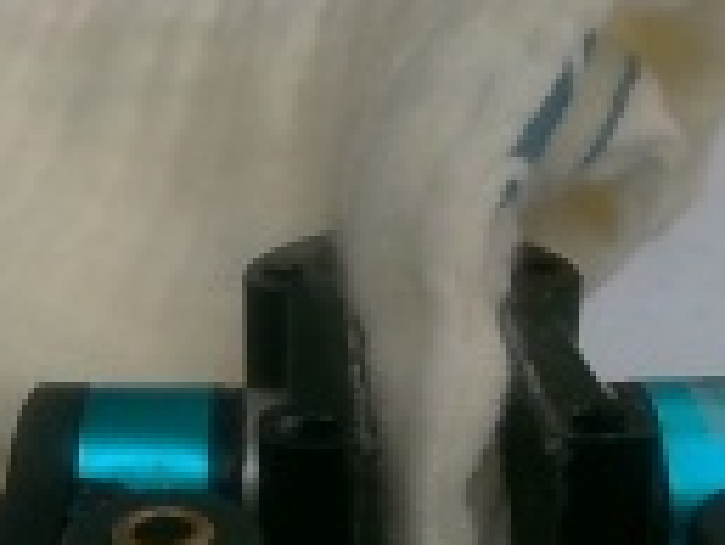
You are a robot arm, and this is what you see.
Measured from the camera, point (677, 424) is 8.2 cm away.
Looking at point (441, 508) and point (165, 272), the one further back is point (165, 272).
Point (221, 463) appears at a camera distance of 7.9 cm.
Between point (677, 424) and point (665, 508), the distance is 0.6 cm.
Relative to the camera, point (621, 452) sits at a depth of 7.8 cm.
